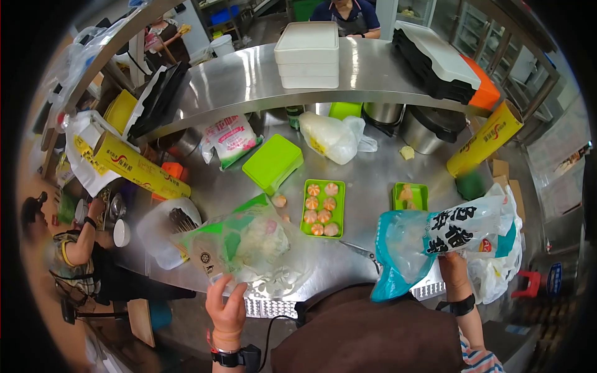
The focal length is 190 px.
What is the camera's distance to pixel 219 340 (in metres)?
0.266

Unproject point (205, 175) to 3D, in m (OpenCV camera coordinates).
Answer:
(-0.390, -0.084, 0.653)

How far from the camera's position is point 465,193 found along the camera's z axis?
1.723 feet

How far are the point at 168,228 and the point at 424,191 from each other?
853mm

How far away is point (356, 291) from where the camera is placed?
1.325ft

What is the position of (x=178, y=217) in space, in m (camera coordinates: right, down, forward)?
(-0.432, 0.066, 0.534)

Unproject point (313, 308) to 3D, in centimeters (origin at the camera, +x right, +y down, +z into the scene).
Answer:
(1.5, 26.9, 40.7)

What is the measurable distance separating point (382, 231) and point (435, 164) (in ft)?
1.432

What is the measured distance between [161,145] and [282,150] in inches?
25.17

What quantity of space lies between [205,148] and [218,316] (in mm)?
592

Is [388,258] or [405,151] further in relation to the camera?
[405,151]

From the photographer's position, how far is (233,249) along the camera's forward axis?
0.512 m

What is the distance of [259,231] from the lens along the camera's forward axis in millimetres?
556

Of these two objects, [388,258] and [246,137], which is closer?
[388,258]

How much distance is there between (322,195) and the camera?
576 mm

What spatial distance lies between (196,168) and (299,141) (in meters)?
0.422

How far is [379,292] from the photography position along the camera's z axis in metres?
0.300

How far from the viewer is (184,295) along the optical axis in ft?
3.918

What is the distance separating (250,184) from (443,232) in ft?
1.874

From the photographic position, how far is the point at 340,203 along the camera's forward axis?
0.559 m
